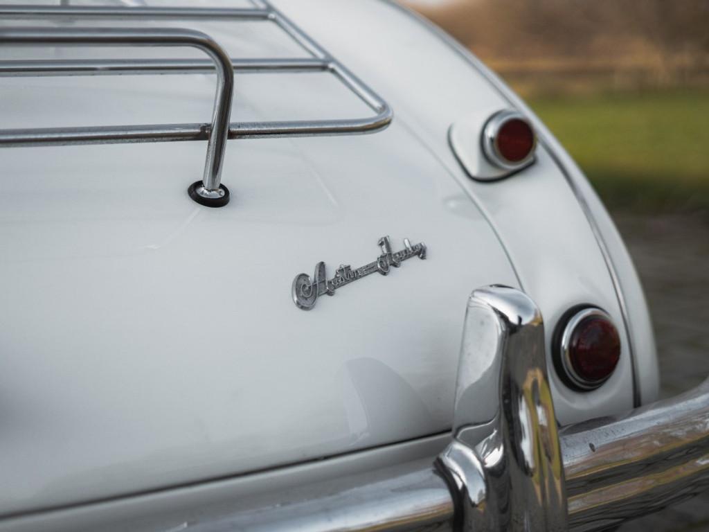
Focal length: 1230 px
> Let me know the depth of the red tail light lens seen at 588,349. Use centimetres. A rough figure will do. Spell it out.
One hundred thirteen centimetres.
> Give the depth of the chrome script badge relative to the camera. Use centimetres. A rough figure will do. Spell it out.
One hundred eight centimetres.
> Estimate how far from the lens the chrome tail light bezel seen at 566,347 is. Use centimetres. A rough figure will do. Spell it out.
One hundred thirteen centimetres.
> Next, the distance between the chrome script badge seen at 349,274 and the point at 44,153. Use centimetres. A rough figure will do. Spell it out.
Twenty-nine centimetres.
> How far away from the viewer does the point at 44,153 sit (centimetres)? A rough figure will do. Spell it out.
One hundred seven centimetres.
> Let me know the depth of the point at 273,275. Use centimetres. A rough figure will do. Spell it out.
One hundred six centimetres.
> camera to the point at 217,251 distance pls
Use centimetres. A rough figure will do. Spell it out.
One hundred five centimetres.
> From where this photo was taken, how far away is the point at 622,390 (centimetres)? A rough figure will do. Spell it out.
One hundred seventeen centimetres.
